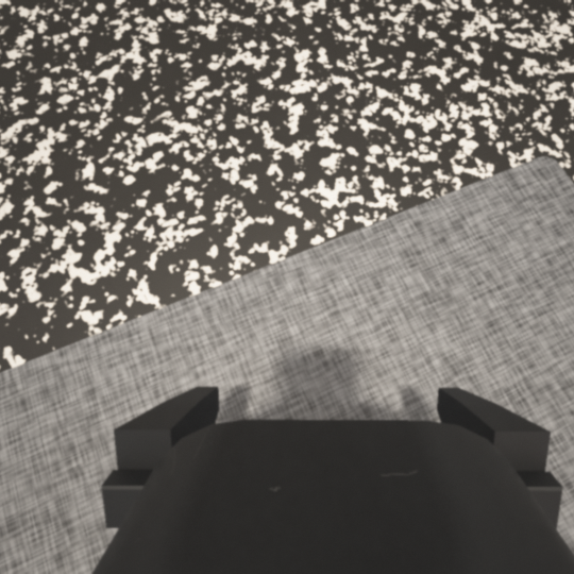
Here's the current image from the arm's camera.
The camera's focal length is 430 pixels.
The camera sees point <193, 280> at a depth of 0.22 meters.
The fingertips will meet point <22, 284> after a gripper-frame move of 0.15 meters to the left, 0.02 meters up and 0.09 meters forward.
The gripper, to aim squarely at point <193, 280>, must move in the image up.
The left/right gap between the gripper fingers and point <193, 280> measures 0.07 meters to the left.
